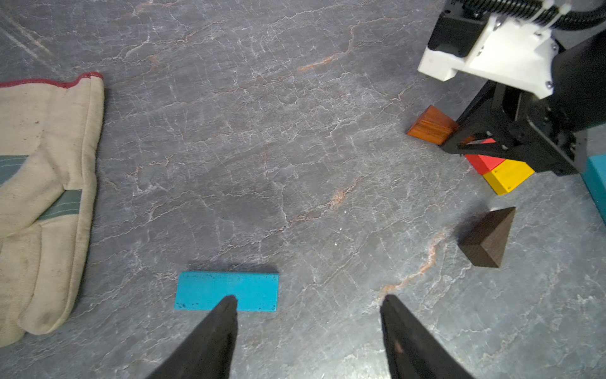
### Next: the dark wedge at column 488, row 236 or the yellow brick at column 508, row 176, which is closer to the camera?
The dark wedge

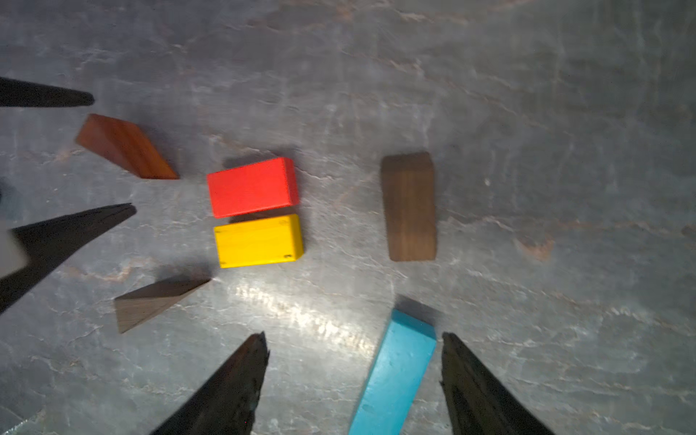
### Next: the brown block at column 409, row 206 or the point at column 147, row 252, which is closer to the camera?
The brown block at column 409, row 206

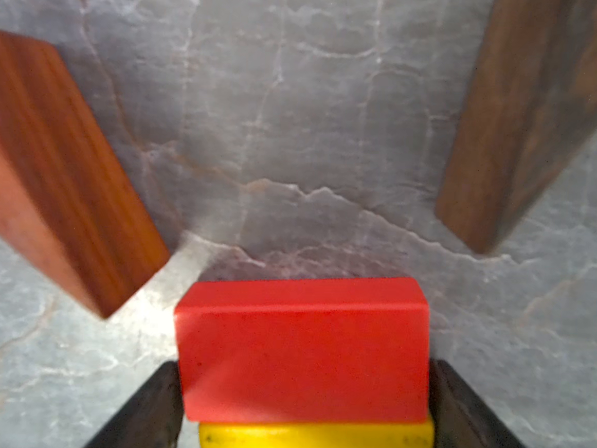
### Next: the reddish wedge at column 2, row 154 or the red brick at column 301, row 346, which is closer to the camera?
The reddish wedge

